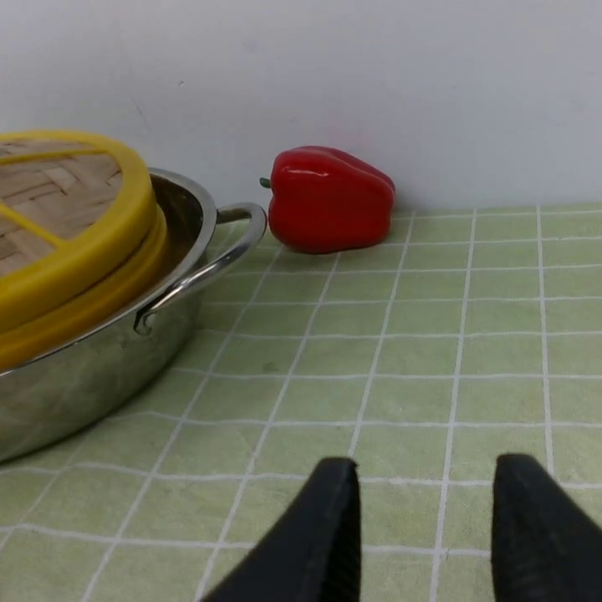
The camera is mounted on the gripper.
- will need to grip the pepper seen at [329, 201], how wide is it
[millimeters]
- Approximately 79 mm.
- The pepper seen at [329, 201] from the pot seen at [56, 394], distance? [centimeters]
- Approximately 20.1 cm.
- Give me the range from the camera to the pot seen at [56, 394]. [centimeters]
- Approximately 31.5 cm.
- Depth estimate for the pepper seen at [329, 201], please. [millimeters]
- Approximately 456 mm.
